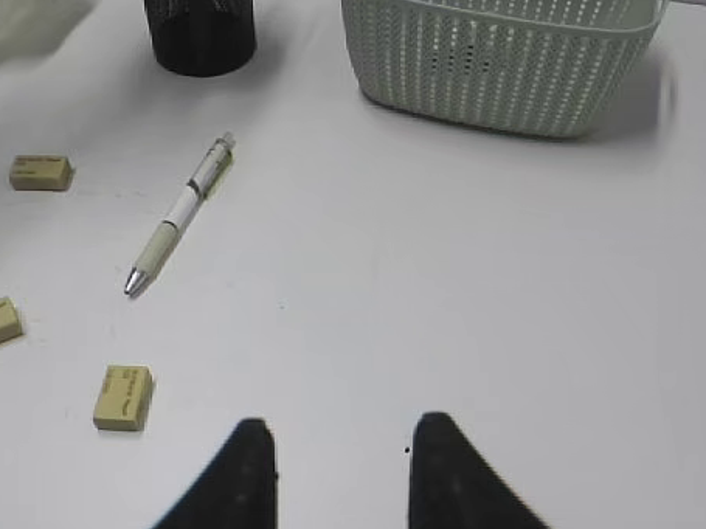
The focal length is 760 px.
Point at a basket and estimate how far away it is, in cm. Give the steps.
Position in the image: (506, 45)
Edges: (349, 56), (641, 56)
Apparent span = 641 - 349 = 292 px
Real span: about 17.7 cm
Distance from the camera = focal length * real span / apparent span = 760 * 17.7 / 292 = 46.1 cm
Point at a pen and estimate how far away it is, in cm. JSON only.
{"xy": [179, 213], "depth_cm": 44.8}
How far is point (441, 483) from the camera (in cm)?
9.6
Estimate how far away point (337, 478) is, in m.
0.35
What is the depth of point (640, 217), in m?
0.46
